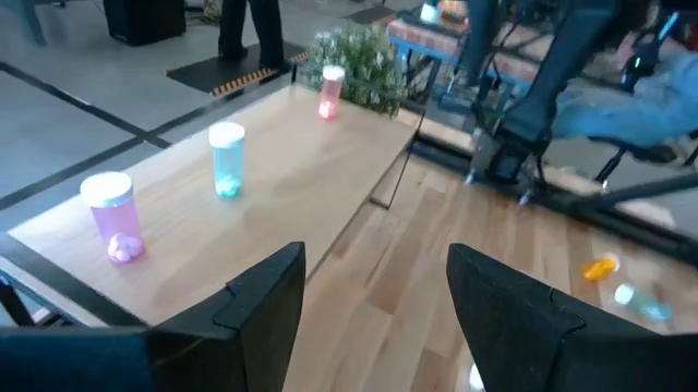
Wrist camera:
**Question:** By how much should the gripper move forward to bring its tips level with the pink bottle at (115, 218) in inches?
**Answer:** Roughly 4.1 inches.

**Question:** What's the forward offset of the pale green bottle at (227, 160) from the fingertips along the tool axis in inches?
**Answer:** Roughly 7.2 inches.

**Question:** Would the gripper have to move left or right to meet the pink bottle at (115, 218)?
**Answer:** Left.

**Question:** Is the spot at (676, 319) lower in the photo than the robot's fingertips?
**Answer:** Yes.

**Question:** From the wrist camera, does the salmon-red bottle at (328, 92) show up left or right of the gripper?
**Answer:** Left.

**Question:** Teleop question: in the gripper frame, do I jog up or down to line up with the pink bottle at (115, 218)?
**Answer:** Down.

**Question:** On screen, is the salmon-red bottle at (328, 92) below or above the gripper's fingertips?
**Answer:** Above.

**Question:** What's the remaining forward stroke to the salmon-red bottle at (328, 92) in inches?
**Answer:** Roughly 14.3 inches.

